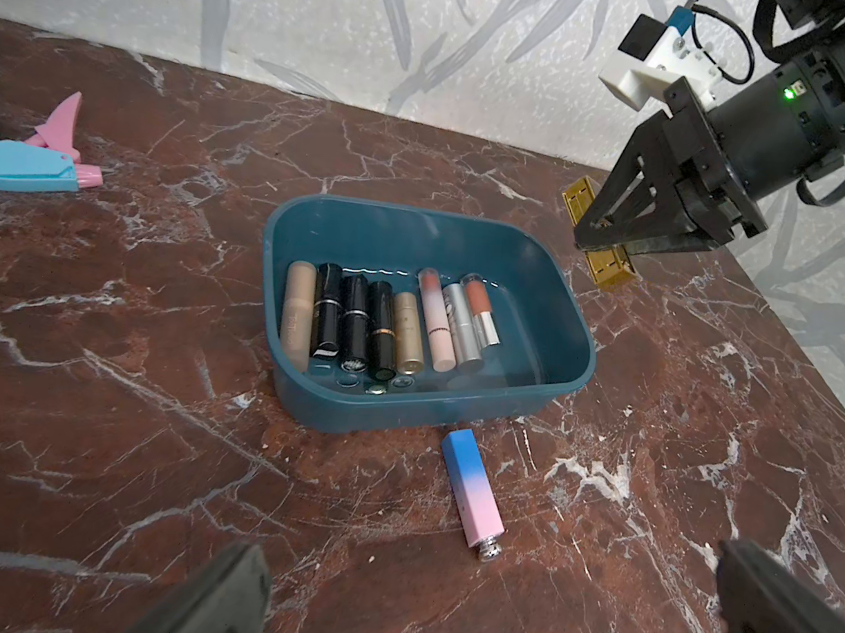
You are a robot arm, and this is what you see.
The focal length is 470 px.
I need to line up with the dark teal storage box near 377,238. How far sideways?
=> left by 0.091 metres
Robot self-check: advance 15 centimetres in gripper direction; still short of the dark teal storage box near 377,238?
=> yes
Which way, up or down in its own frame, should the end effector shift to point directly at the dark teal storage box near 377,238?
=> down
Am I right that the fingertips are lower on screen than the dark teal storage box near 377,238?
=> yes
